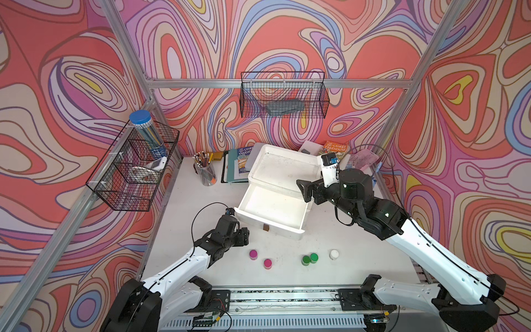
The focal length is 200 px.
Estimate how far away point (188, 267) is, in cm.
52.2
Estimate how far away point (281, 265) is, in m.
0.84
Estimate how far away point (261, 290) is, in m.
0.78
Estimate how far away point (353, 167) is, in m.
1.13
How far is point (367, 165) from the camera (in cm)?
115.6
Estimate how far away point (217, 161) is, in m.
1.20
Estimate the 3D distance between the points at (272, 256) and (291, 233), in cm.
22.8
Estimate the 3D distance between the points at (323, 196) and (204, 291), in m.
0.48
